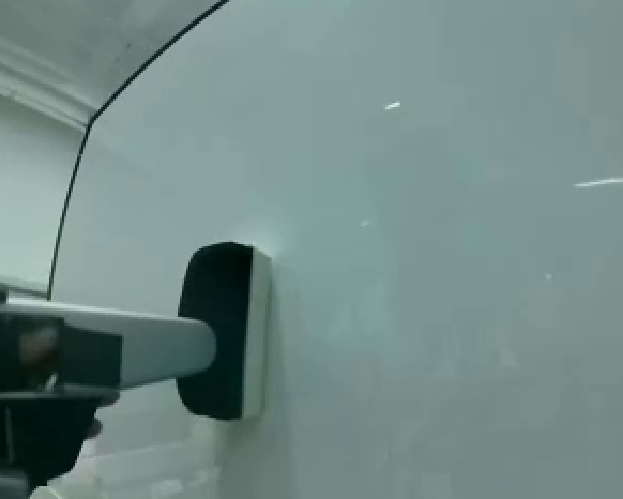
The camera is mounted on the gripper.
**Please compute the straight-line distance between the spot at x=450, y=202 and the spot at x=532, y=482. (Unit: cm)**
14.1 centimeters

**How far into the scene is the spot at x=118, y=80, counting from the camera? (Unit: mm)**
1832 millimeters

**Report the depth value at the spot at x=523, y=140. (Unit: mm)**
159 millimeters

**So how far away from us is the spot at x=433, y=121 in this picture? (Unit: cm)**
19.2 centimeters

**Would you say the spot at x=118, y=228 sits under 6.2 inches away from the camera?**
No

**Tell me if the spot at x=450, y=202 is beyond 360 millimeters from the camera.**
No

